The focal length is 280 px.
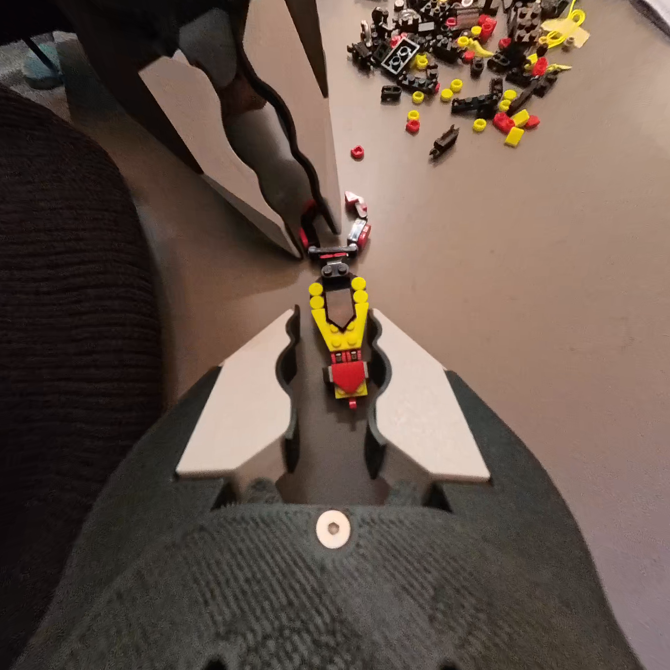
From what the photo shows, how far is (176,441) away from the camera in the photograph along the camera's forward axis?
0.069m

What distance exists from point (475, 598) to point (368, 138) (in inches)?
9.30

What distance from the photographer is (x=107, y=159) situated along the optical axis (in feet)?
0.571

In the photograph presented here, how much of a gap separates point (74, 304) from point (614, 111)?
348 millimetres

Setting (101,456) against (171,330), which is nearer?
(101,456)

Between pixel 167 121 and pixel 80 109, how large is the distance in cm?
17.6

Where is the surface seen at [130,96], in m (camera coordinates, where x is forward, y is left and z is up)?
(0.119, 0.086, 0.101)

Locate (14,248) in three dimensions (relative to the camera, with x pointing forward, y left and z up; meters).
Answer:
(0.126, 0.144, 0.039)

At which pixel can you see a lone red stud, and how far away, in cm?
(357, 152), 19.4 cm

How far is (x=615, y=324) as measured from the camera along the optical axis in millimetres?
156

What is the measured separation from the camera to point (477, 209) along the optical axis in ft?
0.588

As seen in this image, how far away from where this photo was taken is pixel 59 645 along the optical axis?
0.041 metres

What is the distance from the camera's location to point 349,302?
0.491 ft

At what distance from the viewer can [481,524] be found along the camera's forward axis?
0.178 feet

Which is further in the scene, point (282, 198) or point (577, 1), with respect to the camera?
point (577, 1)

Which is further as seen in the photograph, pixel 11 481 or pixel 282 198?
pixel 282 198

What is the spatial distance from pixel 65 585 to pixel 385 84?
28.3 centimetres

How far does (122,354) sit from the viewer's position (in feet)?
0.465
